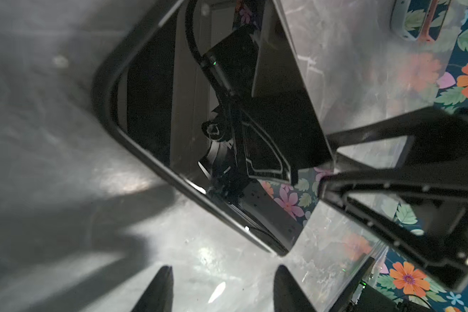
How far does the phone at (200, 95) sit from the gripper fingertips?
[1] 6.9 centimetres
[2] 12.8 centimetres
1
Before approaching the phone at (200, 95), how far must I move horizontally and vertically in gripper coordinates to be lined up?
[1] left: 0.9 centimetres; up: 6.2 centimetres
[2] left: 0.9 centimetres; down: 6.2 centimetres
1
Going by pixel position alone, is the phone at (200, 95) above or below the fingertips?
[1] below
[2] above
2
